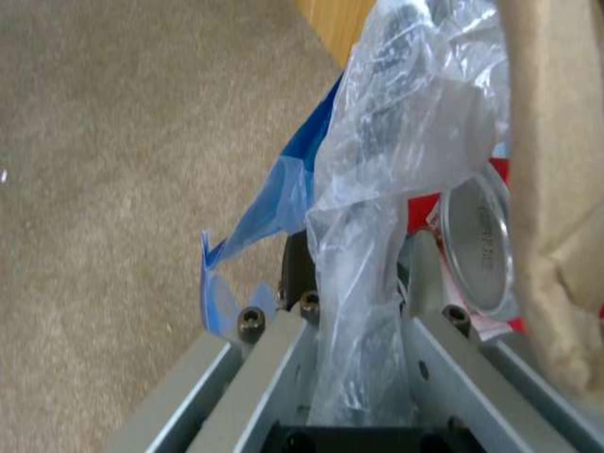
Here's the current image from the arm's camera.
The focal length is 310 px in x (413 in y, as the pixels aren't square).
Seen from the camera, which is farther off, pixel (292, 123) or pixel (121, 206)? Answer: Pixel (292, 123).
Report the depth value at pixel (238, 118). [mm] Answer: ~519 mm.
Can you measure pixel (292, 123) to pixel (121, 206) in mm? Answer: ~285 mm.
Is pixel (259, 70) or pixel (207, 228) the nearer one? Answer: Pixel (207, 228).
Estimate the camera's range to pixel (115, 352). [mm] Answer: ~385 mm.
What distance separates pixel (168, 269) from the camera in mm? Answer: ~427 mm.
